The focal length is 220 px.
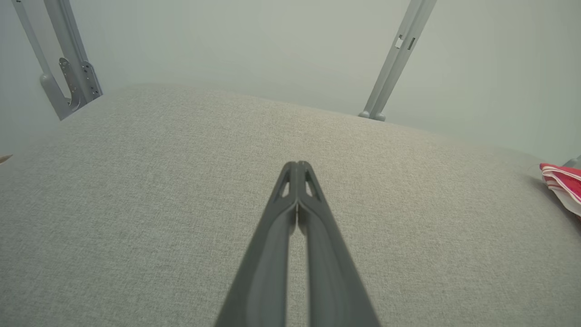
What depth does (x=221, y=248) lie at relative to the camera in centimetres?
20.6

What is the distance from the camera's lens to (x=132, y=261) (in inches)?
7.27

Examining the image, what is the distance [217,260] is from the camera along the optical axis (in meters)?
0.20

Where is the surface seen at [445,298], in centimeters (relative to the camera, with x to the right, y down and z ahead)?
(14.9, 13.6, 20.7)

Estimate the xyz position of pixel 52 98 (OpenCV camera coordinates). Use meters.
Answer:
(-0.655, -0.160, 0.572)

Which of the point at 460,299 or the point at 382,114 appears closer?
the point at 460,299

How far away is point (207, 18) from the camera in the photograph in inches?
23.65

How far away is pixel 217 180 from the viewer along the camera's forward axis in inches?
10.26

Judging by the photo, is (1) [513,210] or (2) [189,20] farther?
(2) [189,20]

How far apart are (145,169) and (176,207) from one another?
0.231ft

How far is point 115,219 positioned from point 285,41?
61.1cm

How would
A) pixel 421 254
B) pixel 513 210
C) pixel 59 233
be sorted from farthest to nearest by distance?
pixel 513 210
pixel 421 254
pixel 59 233

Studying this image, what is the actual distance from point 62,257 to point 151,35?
657 millimetres

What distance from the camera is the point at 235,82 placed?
0.72m

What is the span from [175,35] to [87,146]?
497 millimetres

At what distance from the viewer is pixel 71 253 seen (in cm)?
18.0

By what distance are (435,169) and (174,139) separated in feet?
1.33

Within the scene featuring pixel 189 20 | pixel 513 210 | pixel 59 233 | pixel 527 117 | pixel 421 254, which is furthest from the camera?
pixel 527 117

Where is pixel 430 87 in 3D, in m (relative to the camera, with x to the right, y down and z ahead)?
(0.460, -0.230, 0.724)

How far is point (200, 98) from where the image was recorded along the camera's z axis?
40.1 cm

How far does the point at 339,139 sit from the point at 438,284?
9.16 inches

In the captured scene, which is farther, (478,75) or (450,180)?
(478,75)

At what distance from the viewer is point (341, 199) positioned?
272mm
